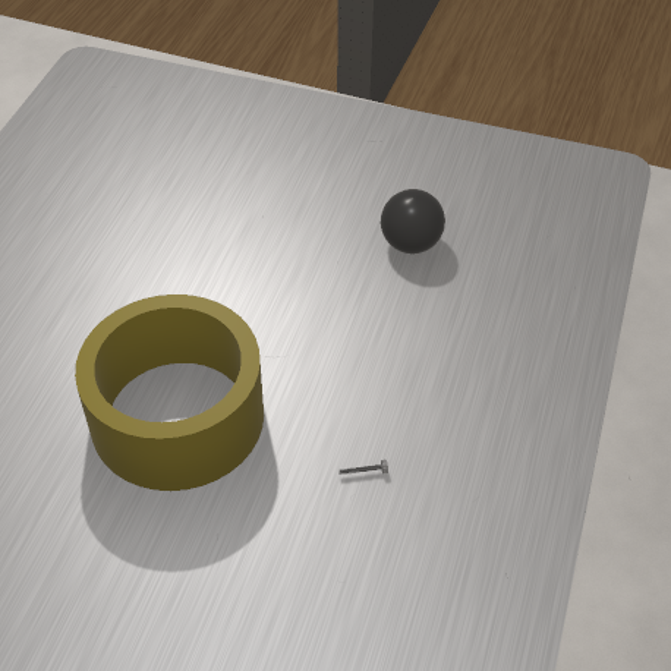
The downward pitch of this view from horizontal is 50°.
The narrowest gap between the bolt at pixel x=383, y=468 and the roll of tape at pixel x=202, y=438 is 0.048 metres.
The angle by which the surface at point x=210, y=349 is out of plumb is 0°.
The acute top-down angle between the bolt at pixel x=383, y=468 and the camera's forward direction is 80°.
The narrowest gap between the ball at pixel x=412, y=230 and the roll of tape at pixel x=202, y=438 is 0.123 metres.
